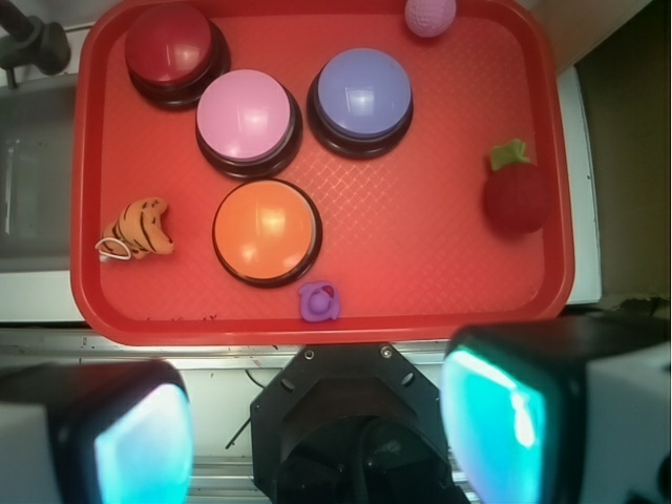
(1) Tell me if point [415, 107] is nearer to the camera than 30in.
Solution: Yes.
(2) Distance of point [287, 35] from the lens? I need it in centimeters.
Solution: Roughly 29.7cm.
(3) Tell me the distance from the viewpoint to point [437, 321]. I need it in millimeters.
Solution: 281mm or so.
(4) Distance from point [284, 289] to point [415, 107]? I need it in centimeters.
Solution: Roughly 19.2cm in a straight line.
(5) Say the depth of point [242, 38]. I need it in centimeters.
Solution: 29.6cm from the camera.
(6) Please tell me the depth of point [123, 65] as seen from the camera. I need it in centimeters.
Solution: Maybe 29.4cm.
